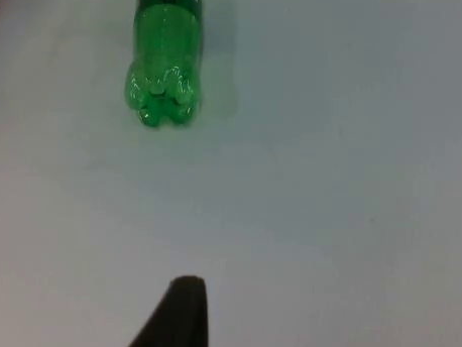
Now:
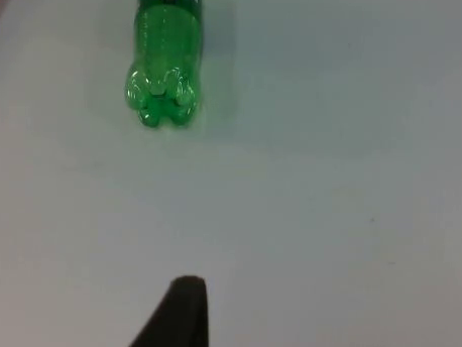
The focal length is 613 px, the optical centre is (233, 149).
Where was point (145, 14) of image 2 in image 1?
[145, 13]
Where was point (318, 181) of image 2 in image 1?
[318, 180]
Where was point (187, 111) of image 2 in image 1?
[186, 110]
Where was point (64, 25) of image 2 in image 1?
[63, 25]
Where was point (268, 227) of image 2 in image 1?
[268, 227]
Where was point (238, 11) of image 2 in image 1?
[238, 10]
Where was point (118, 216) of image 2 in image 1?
[118, 216]
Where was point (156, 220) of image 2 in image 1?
[156, 220]
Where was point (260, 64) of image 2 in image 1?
[260, 63]
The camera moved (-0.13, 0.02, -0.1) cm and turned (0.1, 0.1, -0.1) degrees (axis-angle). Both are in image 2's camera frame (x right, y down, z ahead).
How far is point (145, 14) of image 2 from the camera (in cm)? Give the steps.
Match in image 1: (145, 13)
Lens distortion: small
Without the rotation = (145, 13) rotated by (-0.1, -0.1, 0.1) degrees = (144, 14)
Disparity in x = 144 − 145 = -1 px, too small to triangulate
Depth ≈ 53.7 cm
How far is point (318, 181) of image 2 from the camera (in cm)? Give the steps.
Match in image 1: (318, 180)
Lens distortion: small
Without the rotation = (318, 180) rotated by (-0.1, -0.1, 0.1) degrees = (317, 181)
Disparity in x = 317 − 318 = -1 px, too small to triangulate
Depth ≈ 48.0 cm
